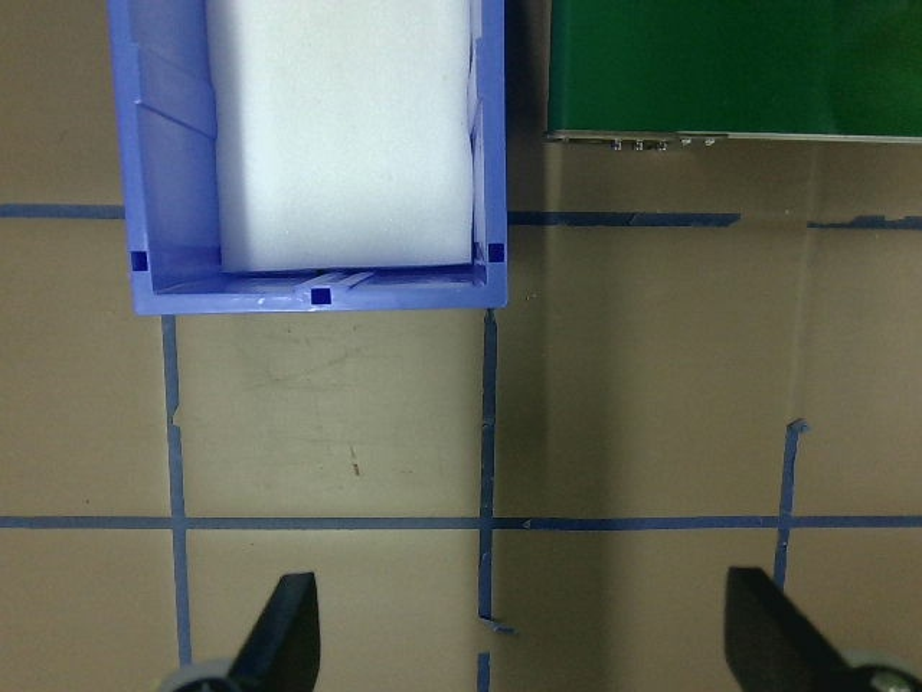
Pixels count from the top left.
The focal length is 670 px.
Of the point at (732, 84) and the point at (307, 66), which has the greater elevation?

The point at (732, 84).

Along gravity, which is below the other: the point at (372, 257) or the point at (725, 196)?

The point at (725, 196).

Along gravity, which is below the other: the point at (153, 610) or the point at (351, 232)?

The point at (153, 610).

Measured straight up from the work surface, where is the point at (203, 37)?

About 4.0 cm.

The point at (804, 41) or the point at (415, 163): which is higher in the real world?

The point at (804, 41).

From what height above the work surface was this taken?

About 49.7 cm.

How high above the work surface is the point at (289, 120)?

About 3.4 cm.

